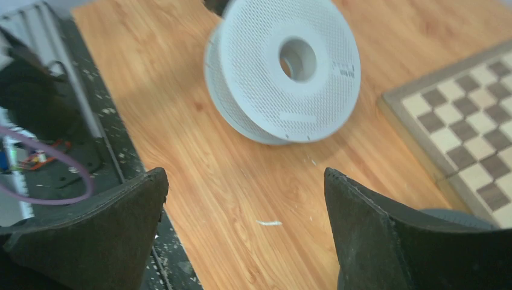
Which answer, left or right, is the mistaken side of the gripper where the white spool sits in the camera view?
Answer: left
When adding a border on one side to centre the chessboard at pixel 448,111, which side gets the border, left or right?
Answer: right
